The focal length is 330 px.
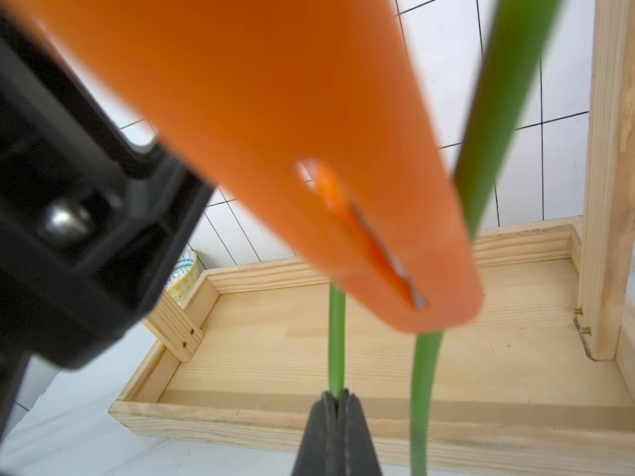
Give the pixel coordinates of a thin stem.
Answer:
[336, 341]

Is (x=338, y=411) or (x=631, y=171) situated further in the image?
(x=631, y=171)

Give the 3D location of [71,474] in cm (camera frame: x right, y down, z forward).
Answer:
(-31.9, 28.7, 46.1)

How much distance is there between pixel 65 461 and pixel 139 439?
0.119m

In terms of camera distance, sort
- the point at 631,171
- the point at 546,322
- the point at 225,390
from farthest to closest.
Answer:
1. the point at 225,390
2. the point at 546,322
3. the point at 631,171

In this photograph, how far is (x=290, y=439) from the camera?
339mm

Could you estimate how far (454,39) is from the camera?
1.172ft

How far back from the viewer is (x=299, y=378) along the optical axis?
0.418 metres

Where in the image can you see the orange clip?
[285, 135]

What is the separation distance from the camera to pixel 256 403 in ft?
1.367

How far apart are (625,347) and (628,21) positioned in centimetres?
24.0

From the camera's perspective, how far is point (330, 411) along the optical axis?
8.7 cm

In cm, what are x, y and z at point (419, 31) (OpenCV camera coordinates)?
(11.5, -21.7, 36.2)

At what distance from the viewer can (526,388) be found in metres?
0.305

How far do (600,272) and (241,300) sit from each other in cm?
48.9

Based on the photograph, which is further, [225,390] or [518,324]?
[225,390]

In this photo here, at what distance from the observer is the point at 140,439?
0.458 meters

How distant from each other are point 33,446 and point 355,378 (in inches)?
20.02

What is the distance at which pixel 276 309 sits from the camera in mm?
528
